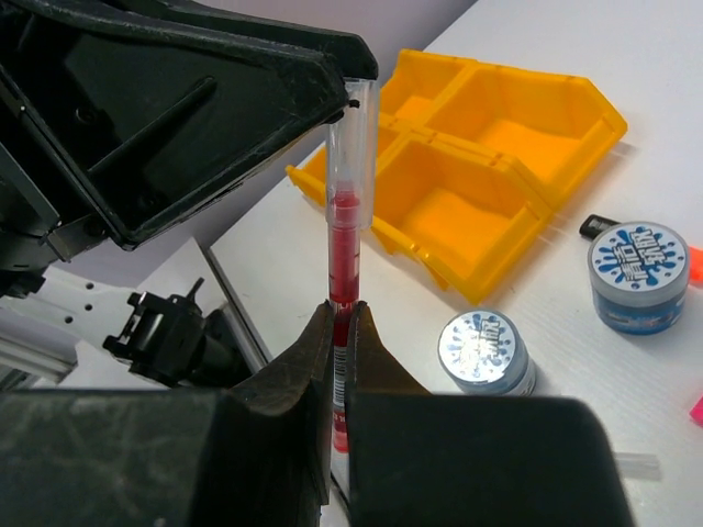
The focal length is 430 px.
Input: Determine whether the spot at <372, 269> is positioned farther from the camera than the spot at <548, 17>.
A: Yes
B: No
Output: B
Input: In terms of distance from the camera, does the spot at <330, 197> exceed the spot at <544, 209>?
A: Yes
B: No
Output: B
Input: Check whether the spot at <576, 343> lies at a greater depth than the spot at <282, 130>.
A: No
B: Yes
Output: B
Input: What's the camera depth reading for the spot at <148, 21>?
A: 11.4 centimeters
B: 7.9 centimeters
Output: A
